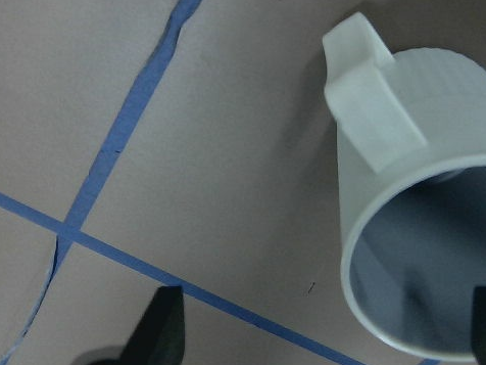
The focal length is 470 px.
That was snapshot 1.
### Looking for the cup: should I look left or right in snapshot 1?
right

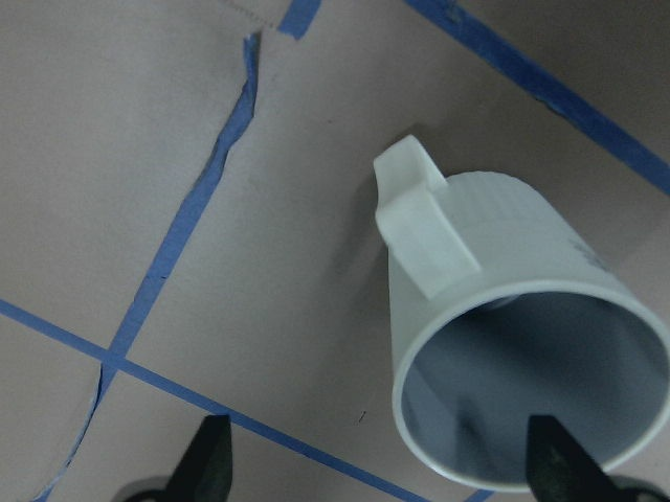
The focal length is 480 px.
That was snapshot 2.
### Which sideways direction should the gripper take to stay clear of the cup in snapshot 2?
left

